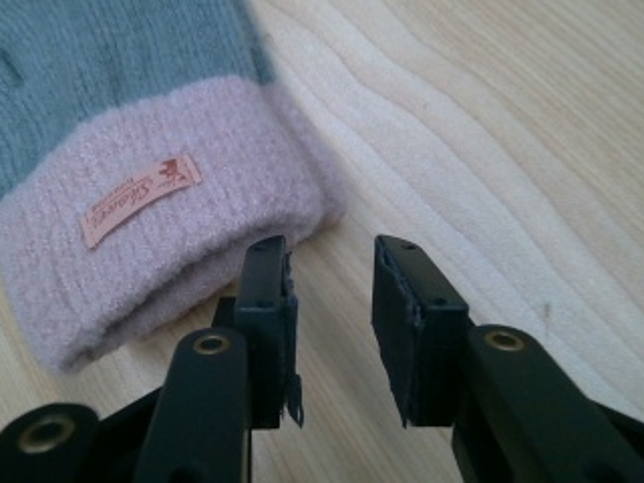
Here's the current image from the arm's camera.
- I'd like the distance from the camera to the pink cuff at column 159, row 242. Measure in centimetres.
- 11.0 centimetres
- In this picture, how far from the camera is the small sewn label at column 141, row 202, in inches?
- 4.4 inches
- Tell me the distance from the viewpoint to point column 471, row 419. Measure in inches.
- 2.8 inches
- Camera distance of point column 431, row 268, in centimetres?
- 8.6 centimetres
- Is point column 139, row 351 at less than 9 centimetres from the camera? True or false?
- false
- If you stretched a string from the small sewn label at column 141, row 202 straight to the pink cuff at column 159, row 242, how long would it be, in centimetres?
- 1.2 centimetres
